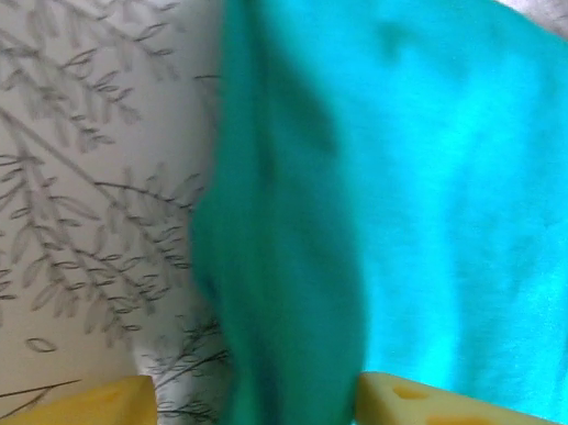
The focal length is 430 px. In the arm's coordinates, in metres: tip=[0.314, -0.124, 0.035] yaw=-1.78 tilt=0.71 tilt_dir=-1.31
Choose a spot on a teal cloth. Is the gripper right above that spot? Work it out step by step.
Teal cloth: at (466, 185)
Going straight down, the gripper lands at: (206, 359)
Error right in the image ≈ 0.081 m
Error up in the image ≈ 0.043 m
Image right, in the arm's axes = (cos(yaw), sin(yaw)) = (cos(-1.78), sin(-1.78)) = (-0.208, -0.978)
Image up, in the arm's axes = (-sin(yaw), cos(yaw)) = (0.978, -0.208)
Move = error right · image right + error up · image up = 0.081 · (-0.208, -0.978) + 0.043 · (0.978, -0.208) = (0.025, -0.088) m
New position = tip + move = (0.314, -0.124) + (0.025, -0.088) = (0.339, -0.212) m
Length of the move = √(0.025² + (-0.088)²) = 0.091 m
Lined up (within 0.02 m)? 0.091 ≥ 0.02, so no
